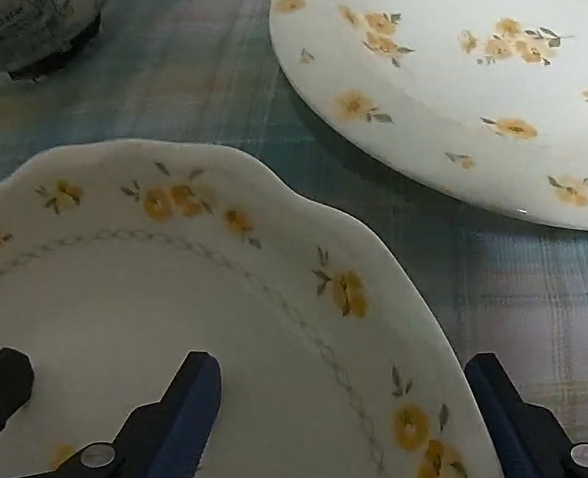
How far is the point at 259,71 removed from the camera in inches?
7.54

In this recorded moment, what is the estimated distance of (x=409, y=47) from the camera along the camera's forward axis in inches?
6.92

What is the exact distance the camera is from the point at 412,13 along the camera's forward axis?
0.610 feet

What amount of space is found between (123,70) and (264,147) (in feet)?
0.32

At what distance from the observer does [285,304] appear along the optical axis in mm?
117

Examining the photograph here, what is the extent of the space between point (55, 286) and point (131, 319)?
0.098ft

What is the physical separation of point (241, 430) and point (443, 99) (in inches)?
5.05

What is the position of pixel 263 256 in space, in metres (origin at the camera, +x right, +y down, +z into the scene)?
(-0.008, 0.004, 0.119)

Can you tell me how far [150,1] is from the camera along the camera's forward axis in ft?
0.79

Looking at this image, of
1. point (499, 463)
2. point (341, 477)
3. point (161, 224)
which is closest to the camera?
point (499, 463)

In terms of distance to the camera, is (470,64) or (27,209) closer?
(27,209)

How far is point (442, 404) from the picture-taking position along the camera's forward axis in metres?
0.09

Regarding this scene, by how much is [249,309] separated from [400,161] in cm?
5.5

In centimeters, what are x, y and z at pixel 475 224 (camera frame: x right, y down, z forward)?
(5.7, -0.5, 14.2)

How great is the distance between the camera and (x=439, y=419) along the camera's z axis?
3.38 inches

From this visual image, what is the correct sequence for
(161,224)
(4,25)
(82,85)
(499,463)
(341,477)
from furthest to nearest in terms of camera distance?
(82,85) → (4,25) → (161,224) → (341,477) → (499,463)

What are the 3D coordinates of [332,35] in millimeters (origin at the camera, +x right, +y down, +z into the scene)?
(12, -70, 151)

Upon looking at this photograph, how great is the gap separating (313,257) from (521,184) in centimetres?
5.7

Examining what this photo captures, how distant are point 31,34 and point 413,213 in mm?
184

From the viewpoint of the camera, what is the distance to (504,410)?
0.08 m

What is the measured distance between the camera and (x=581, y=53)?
16.8 centimetres

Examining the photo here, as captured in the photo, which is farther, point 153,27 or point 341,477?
point 153,27

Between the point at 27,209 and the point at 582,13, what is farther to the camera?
the point at 582,13
